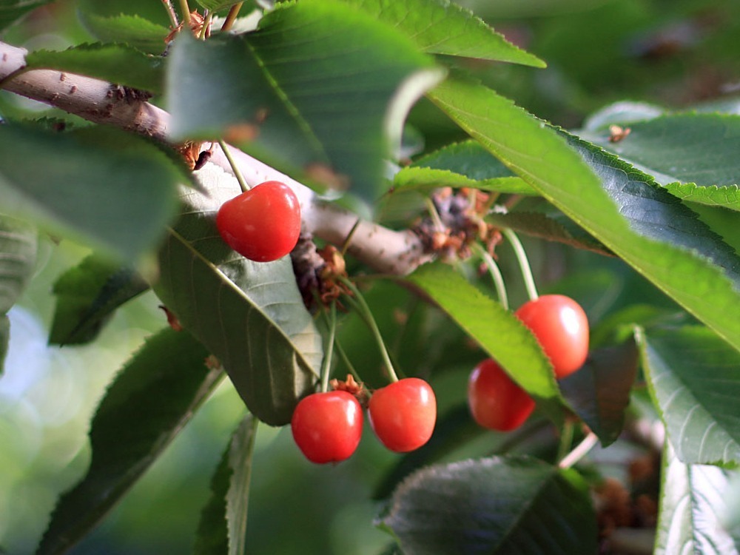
I'd like the real length of the red cherry located at (x=558, y=330), please. Tell me briefly.
Estimated 2.1 cm.
Determine the distance from the red cherry located at (x=558, y=330) to the green leaf located at (x=239, y=306). Tell me briefly.
roughly 8.4 cm
Guess how far the red cherry located at (x=558, y=330) is from the lens. Answer in a sentence.
It's roughly 26.1 cm from the lens.
